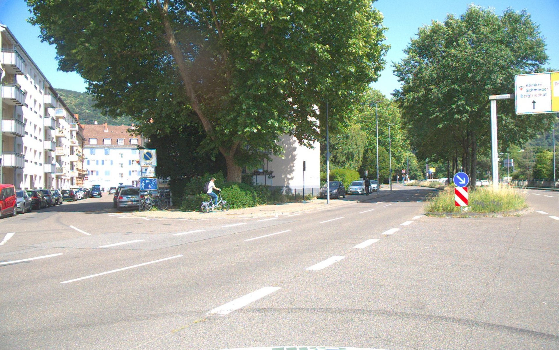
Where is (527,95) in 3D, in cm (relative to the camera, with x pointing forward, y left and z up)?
(2804, -1451, 436)

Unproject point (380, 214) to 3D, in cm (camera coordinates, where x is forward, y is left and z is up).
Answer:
(2103, -433, -182)

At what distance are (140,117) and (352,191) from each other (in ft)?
93.8

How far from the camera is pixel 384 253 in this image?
31.8 feet

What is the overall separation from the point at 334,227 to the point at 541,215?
9.00 metres

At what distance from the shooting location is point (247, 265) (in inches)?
343

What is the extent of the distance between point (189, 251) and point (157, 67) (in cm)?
2482

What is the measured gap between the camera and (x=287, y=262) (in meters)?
8.80

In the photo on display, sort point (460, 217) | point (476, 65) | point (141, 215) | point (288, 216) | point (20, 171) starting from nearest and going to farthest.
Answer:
point (460, 217) < point (288, 216) < point (141, 215) < point (476, 65) < point (20, 171)

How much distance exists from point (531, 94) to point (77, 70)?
27.6 meters

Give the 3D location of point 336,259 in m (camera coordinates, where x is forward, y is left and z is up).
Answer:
(9.08, -1.01, -1.60)

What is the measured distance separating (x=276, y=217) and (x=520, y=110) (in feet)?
55.1

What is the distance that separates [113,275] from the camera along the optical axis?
801cm

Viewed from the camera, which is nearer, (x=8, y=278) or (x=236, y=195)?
(x=8, y=278)

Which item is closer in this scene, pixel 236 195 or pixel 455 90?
pixel 236 195

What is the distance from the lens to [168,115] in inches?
1183

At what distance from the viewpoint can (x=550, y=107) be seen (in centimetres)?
2766

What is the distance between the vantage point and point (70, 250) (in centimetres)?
1188

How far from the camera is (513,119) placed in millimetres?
34709

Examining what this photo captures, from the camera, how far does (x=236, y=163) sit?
1157 inches

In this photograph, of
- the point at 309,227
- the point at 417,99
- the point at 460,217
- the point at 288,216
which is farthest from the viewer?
the point at 417,99

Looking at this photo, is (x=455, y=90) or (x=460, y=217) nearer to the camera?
(x=460, y=217)

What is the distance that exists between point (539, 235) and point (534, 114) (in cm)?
2006
